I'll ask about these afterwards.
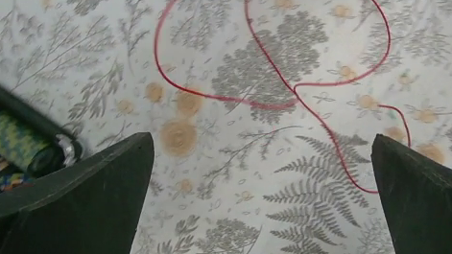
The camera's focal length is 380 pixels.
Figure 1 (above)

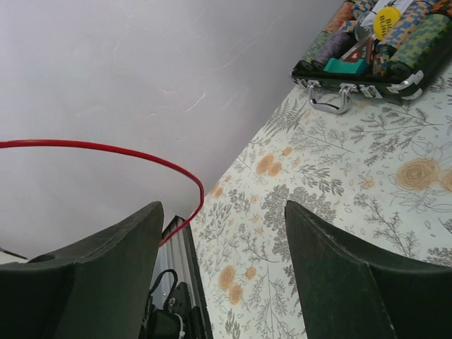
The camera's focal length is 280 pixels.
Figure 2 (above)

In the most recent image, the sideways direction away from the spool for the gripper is left.
